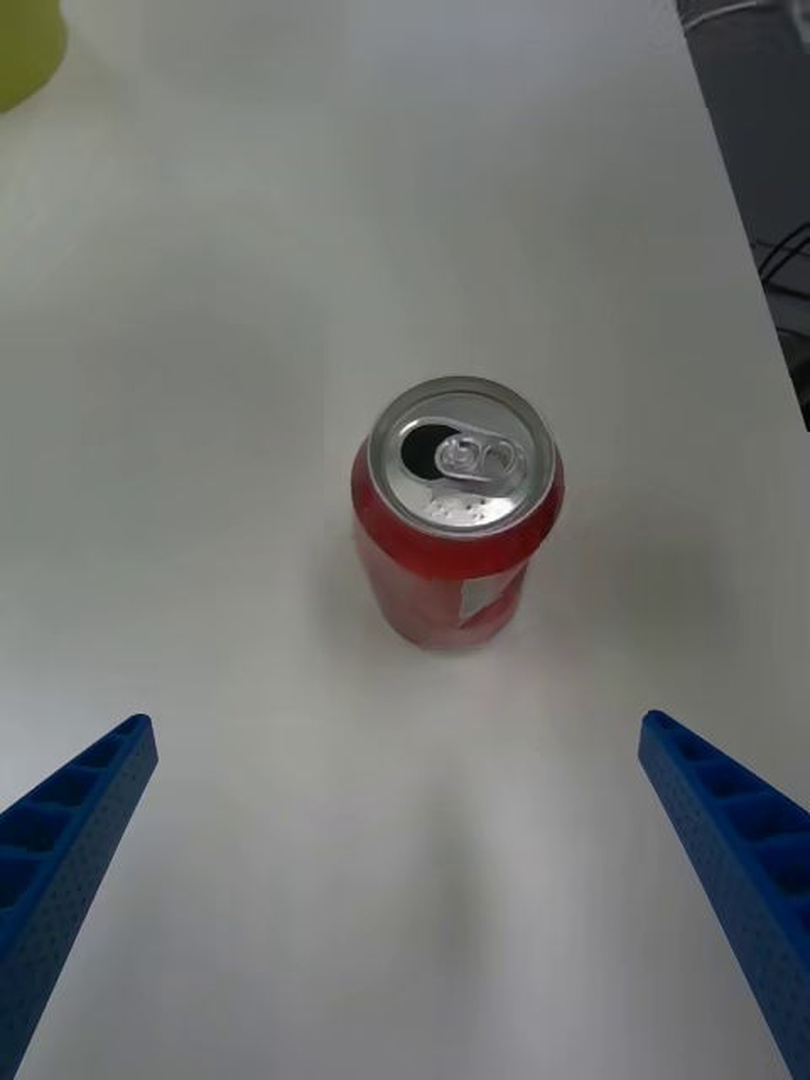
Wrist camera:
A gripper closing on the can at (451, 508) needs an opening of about 0.06 meters.
